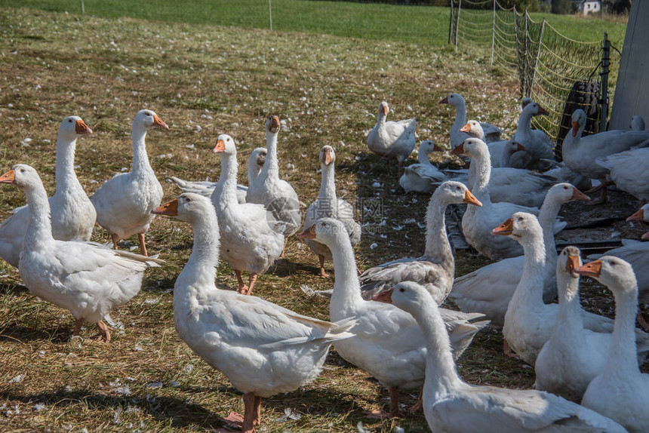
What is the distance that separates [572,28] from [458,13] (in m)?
10.0

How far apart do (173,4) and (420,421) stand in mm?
34190

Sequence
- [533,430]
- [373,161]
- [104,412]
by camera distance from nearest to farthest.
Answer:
[533,430] → [104,412] → [373,161]

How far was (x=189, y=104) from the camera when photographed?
13781 mm

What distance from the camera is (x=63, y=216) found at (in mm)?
6145

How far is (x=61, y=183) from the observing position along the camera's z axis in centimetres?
625

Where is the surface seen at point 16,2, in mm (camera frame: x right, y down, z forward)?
(-14056, -9755, 27625)

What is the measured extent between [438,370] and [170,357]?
2403mm

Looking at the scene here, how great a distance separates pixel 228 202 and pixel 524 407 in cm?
367

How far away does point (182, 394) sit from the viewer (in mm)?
4680

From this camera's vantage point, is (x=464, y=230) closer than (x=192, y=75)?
Yes

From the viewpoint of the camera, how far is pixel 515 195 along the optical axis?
26.5ft

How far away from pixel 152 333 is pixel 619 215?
627 centimetres

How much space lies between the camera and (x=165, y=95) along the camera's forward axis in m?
14.4

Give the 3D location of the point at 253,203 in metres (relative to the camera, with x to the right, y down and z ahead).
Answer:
(-0.87, -0.16, 7.37)

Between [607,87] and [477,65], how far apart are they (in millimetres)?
9672

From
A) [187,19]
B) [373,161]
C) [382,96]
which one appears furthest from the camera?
[187,19]

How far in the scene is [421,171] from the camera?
360 inches

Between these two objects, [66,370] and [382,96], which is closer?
[66,370]

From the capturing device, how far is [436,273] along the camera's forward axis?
218 inches

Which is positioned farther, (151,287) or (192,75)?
(192,75)

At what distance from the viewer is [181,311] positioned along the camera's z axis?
4.38 metres

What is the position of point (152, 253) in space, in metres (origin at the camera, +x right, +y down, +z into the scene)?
(-2.10, 0.46, 7.41)
